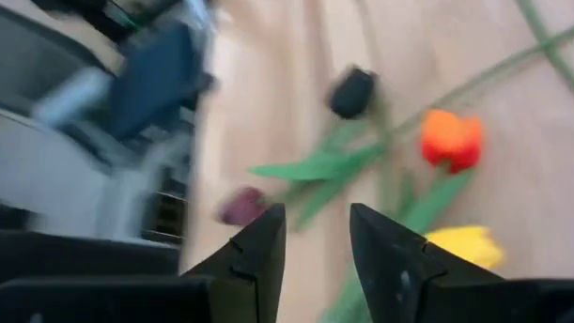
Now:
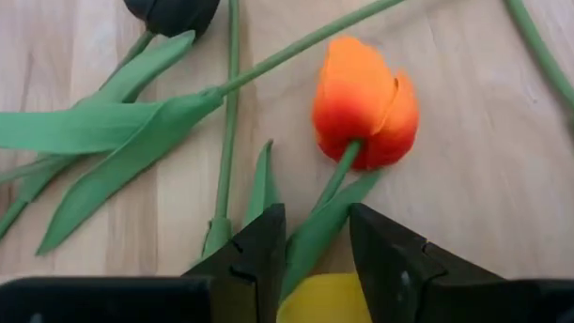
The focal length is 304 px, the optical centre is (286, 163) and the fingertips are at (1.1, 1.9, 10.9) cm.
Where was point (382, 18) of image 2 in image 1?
[472, 91]
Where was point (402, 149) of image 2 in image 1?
[471, 162]
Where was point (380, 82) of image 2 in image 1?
[455, 129]
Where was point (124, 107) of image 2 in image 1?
[329, 157]
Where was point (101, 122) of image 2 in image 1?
[319, 165]
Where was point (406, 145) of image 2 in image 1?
[472, 160]
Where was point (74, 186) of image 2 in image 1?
[306, 198]
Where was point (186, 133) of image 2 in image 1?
[360, 168]
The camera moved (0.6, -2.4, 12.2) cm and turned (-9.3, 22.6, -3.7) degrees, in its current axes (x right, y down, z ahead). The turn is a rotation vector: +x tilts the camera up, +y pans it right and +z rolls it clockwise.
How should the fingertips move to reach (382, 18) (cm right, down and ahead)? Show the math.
In image 1: (472, 91)
Lens distortion: too large to triangulate
Depth by eye ≈ 13.7 cm
Right of the camera = (x - centre x) · depth / focal length = (382 - 286) · 13.7 / 304 = 4.3 cm
Down from the camera = (y - centre y) · depth / focal length = (18 - 163) · 13.7 / 304 = -6.5 cm
Offset = (right, down, depth) - fingertips = (4.3, -6.5, 13.7) - (1.1, 1.9, 10.9) = (3.2, -8.4, 2.8) cm
Between the fingers? no
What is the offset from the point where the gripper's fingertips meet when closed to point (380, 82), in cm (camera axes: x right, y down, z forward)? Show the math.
In image 1: (455, 129)
Lens distortion: too large to triangulate
Depth by eye ≈ 9.8 cm
Right of the camera = (x - centre x) · depth / focal length = (380 - 286) · 9.8 / 304 = 3.0 cm
Down from the camera = (y - centre y) · depth / focal length = (82 - 163) · 9.8 / 304 = -2.6 cm
Offset = (right, down, depth) - fingertips = (3.0, -2.6, 9.8) - (1.1, 1.9, 10.9) = (1.9, -4.5, -1.1) cm
Between the fingers? no
